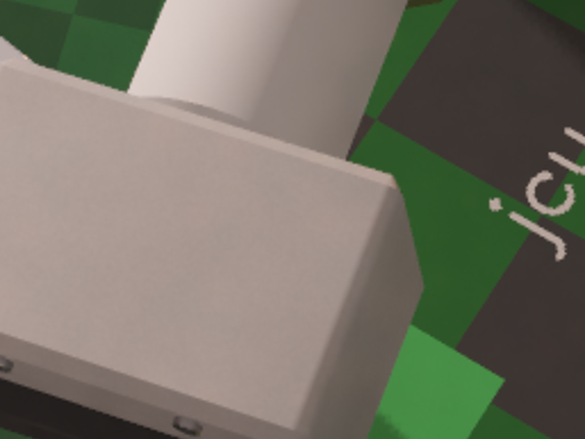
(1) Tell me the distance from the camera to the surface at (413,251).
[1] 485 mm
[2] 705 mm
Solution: [1]
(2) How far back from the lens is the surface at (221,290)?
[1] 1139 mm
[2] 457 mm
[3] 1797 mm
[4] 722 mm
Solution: [2]
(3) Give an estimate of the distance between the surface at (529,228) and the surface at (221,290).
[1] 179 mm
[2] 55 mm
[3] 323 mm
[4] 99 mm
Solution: [3]
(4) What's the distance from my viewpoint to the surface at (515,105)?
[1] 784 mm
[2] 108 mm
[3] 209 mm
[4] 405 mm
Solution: [1]
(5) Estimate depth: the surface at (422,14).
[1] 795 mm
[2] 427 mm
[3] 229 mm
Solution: [1]
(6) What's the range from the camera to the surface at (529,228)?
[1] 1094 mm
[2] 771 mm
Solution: [2]
